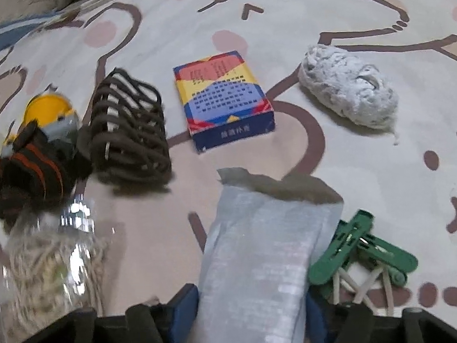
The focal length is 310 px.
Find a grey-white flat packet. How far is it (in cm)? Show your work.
Position in the image: (264, 260)
Opposite edges: (202, 263), (307, 283)
Apparent size = √((307 − 202)² + (283 − 263)²) = 107 px
Actual size ≈ 4.7 cm
Distance from the camera = focal length × actual size / apparent size = 310 × 4.7 / 107 = 13.6 cm
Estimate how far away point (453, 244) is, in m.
0.159
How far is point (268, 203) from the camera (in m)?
0.144
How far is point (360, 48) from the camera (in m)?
0.239
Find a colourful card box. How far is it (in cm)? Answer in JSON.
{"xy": [225, 98], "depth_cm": 20.8}
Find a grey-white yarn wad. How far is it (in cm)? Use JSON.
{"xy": [347, 90], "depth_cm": 18.2}
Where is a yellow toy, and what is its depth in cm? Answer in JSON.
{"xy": [48, 116], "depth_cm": 20.9}
